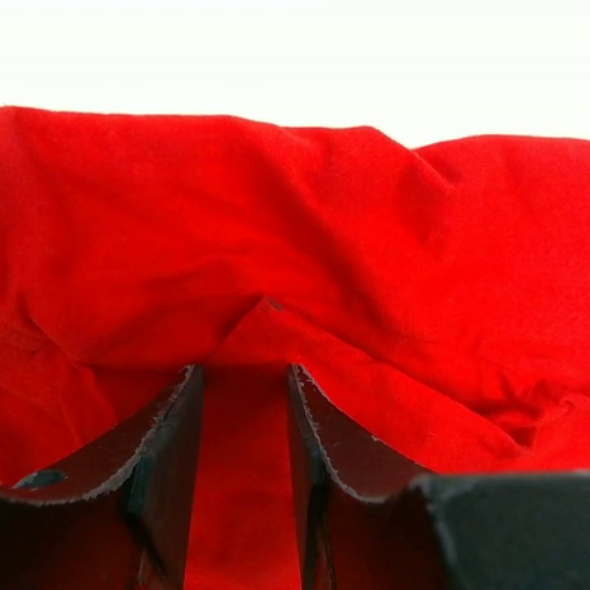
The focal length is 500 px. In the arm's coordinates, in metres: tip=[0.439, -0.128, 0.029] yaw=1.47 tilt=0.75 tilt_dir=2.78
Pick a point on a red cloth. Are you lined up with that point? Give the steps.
Red cloth: pixel (469, 289)
Spot straight below the gripper: (240, 364)
Offset right in the picture: about 0.083 m
Offset up in the picture: about 0.022 m
Picture right, in the arm's axes = (cos(yaw), sin(yaw)) = (cos(1.47), sin(1.47)) = (0.101, 0.995)
Picture up, in the arm's axes = (-sin(yaw), cos(yaw)) = (-0.995, 0.101)
Move = offset right * picture right + offset up * picture up = 0.083 * (0.101, 0.995) + 0.022 * (-0.995, 0.101) = (-0.014, 0.085) m
Goal = tip + move = (0.439, -0.128) + (-0.014, 0.085) = (0.425, -0.043) m
Distance to move = sqrt((-0.014)^2 + 0.085^2) = 0.086 m
Lined up (within 0.02 m)? 0.086 >= 0.02, so no
